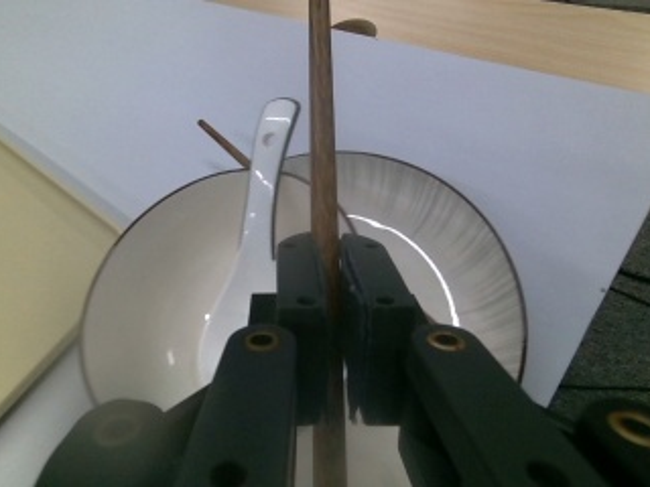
Q: i need the depth for the surface at (462, 303)
A: 203mm
Q: i need the depth for the surface at (427, 195)
A: 223mm
Q: i need the depth for the surface at (21, 116)
A: 387mm
Q: i need the depth for the surface at (476, 25)
A: 351mm
Q: i need the depth for the surface at (102, 319)
A: 172mm
Q: i need the depth for the surface at (25, 368)
A: 240mm
Q: Distance from camera to the surface at (151, 183): does it exceed 100mm?
A: Yes
